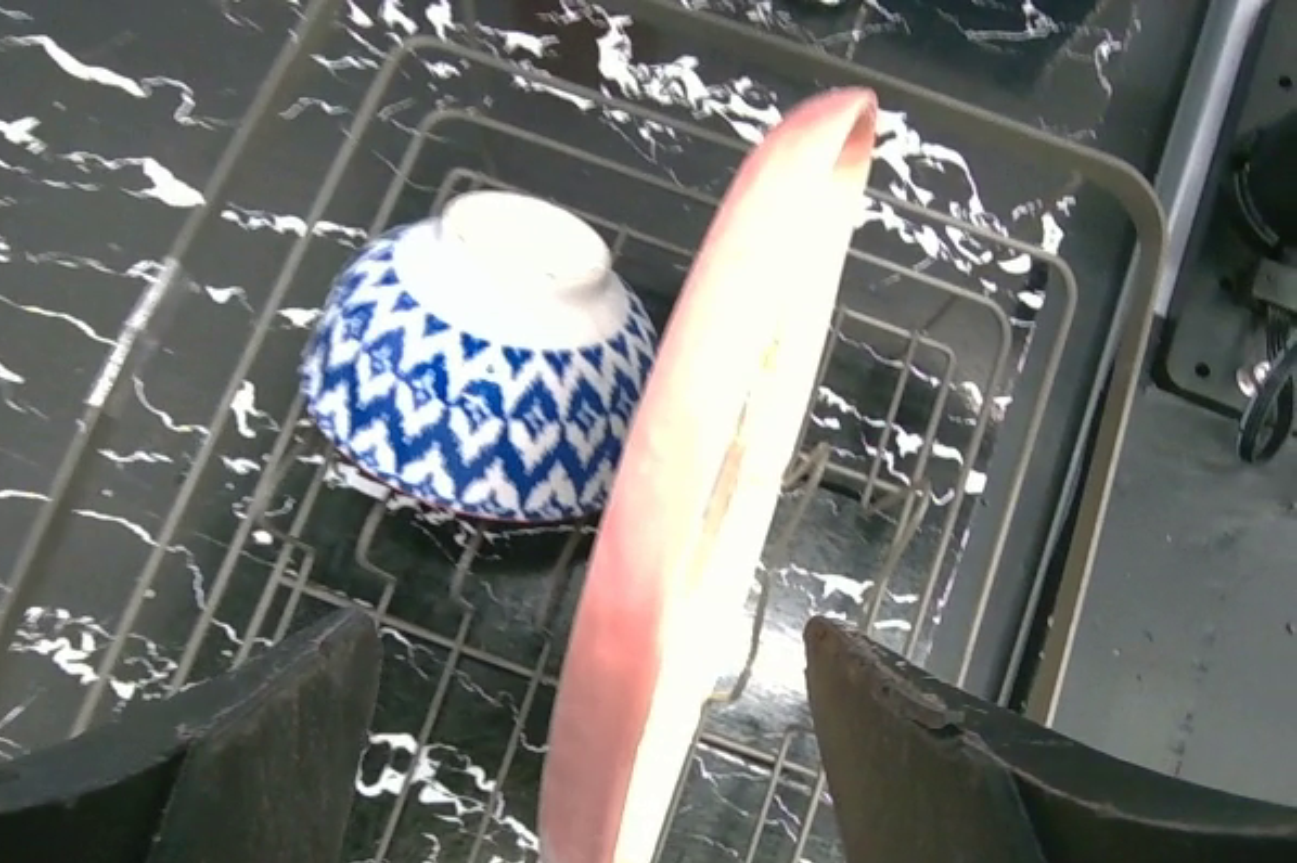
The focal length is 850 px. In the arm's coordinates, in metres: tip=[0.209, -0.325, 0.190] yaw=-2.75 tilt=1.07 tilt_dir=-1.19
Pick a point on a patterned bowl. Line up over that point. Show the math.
Patterned bowl: at (480, 356)
Going straight down, the gripper lands at: (595, 638)
Offset right in the image: about -0.030 m
Offset up in the image: about 0.077 m
Image right, in the arm's axes = (cos(yaw), sin(yaw)) = (cos(-2.75), sin(-2.75)) = (-0.924, -0.382)
Image up, in the arm's axes = (-sin(yaw), cos(yaw)) = (0.382, -0.924)
Move = offset right * image right + offset up * image up = -0.030 * (-0.924, -0.382) + 0.077 * (0.382, -0.924) = (0.057, -0.060) m
Goal = tip + move = (0.209, -0.325) + (0.057, -0.060) = (0.266, -0.385) m
Length of the move = sqrt(0.057^2 + (-0.060)^2) = 0.083 m
Lined up before the move (within 0.02 m)? 0.083 >= 0.02, so no
